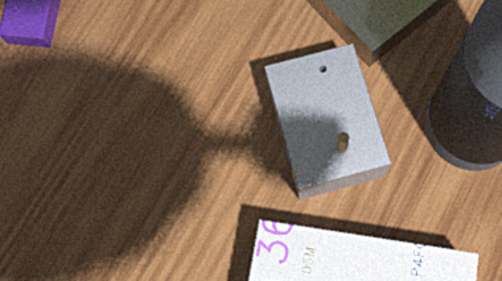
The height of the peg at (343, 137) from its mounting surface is 0.8 inches.
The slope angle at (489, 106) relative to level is 90 deg.
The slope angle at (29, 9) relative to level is 0 deg.
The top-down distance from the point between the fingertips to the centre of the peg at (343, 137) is 3.6 inches.
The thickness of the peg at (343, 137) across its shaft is 0.2 inches.
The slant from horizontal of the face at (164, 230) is 0 deg.
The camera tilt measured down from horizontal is 72 deg.
